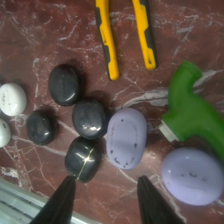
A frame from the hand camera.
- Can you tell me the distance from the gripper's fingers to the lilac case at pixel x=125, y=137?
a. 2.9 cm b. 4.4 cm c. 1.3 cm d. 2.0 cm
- b
